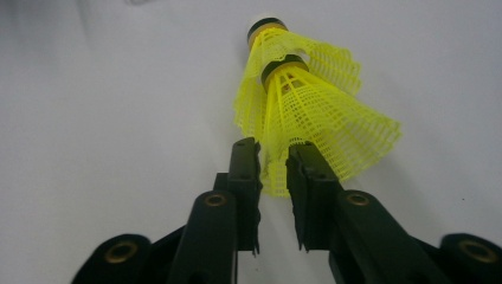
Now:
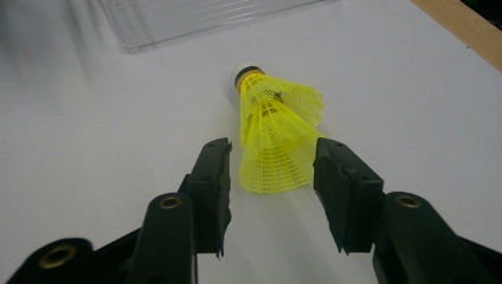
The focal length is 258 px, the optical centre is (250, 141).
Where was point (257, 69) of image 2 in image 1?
[276, 21]
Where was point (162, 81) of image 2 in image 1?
[166, 37]
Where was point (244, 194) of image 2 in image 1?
hidden
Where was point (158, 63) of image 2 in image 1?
[163, 16]
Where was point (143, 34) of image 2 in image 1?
out of view
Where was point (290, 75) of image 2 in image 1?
[323, 28]
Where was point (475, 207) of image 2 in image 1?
out of view
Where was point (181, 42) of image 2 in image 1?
out of view
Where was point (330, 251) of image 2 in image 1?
hidden
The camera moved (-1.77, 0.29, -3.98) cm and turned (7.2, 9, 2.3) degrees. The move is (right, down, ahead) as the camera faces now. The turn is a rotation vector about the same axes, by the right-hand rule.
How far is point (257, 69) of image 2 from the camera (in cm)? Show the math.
Same point in image 1: (276, 21)
Lens distortion: small
Without the rotation = (276, 21) rotated by (-7.2, -9, -2.3) degrees = (231, 59)
Parallax in x = 231 - 257 = -26 px
Pixels from centre = 231 - 250 = -19 px
Depth = (focal length * move right - pixels from centre * move ahead) / parallax = (258 * (-1.77) - (-19) * (-3.98)) / (-26) = (-456.66 - 75.62) / (-26) = -532.28 / (-26) = 20.5 cm
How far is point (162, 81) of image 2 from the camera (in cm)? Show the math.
Same point in image 1: (166, 37)
Lens distortion: small
Without the rotation = (166, 37) rotated by (-7.2, -9, -2.3) degrees = (119, 72)
Parallax in x = 119 - 162 = -43 px
Pixels from centre = 119 - 250 = -131 px
Depth = (focal length * move right - pixels from centre * move ahead) / parallax = (258 * (-1.77) - (-131) * (-3.98)) / (-43) = (-456.66 - 521.38) / (-43) = -978.04 / (-43) = 22.7 cm
